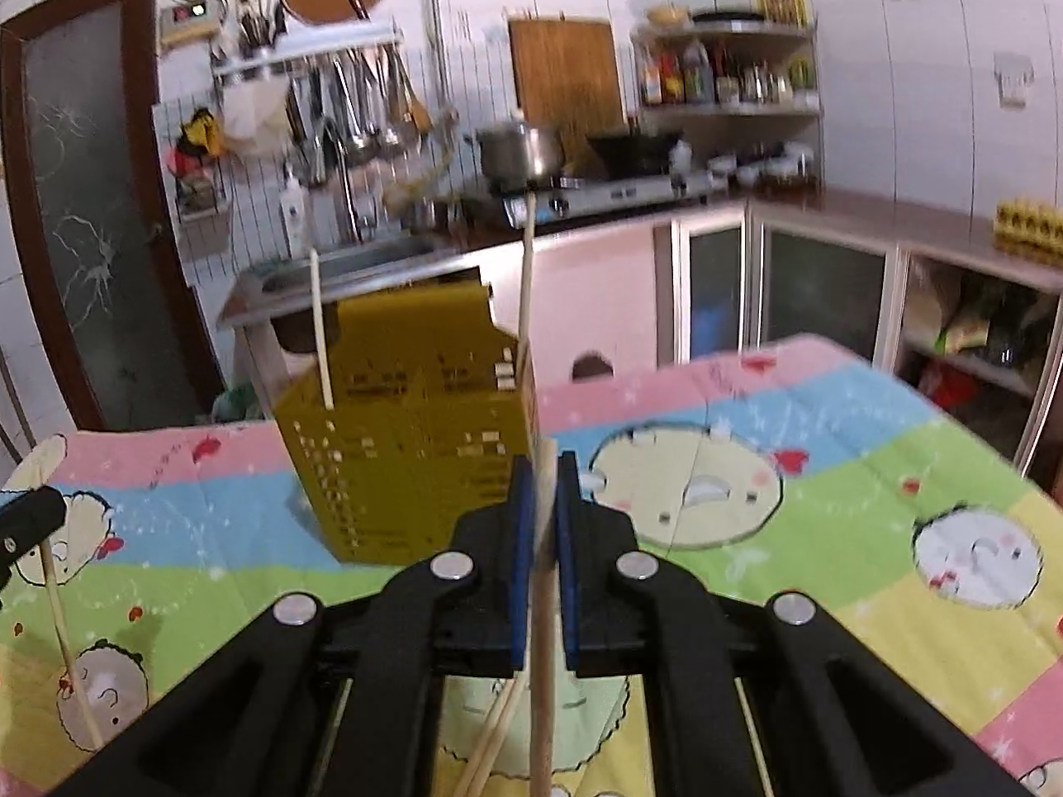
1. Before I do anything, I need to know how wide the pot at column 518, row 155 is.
9 inches
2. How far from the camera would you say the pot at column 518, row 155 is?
52 inches
